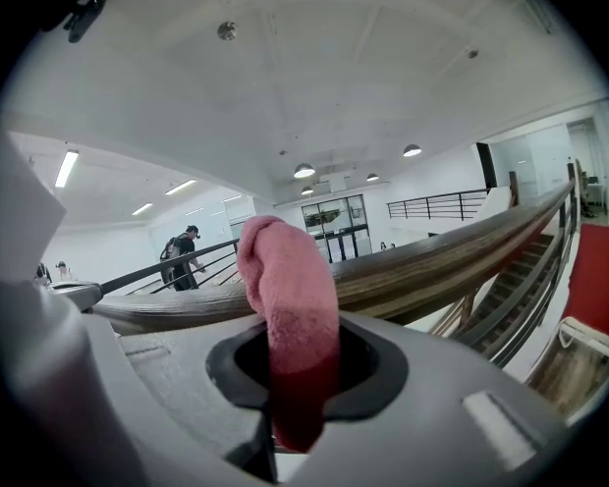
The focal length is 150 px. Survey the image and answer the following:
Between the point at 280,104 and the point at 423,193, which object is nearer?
the point at 280,104

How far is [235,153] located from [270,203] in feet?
11.192

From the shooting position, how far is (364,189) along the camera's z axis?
674.3 centimetres

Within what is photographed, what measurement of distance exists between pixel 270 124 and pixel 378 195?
6301mm

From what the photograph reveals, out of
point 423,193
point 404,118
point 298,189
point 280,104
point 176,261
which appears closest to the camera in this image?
point 176,261

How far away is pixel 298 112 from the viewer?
2664 mm

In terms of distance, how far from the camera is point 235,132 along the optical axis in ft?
9.182

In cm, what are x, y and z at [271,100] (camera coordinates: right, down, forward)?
(-68.5, -282.2, 218.5)

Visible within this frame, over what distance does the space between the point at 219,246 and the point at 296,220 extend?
540.4 cm

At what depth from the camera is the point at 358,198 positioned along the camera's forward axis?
24.175 ft

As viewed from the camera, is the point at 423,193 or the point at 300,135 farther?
the point at 423,193

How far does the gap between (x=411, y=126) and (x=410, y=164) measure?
1.597 meters

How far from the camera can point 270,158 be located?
4.444 meters

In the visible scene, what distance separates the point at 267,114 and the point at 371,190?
20.445 feet

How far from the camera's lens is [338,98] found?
2.358m

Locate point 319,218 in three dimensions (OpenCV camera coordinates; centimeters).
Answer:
(78.8, -129.9, 753.8)

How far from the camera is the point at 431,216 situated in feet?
13.732

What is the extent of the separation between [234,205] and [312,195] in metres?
3.813

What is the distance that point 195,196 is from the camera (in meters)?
4.538

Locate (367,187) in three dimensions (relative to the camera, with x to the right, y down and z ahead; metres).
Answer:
(3.099, -2.757, 6.588)

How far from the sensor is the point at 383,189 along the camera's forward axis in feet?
22.899

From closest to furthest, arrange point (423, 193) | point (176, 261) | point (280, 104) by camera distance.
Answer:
point (176, 261), point (280, 104), point (423, 193)

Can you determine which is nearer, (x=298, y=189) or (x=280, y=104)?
(x=280, y=104)
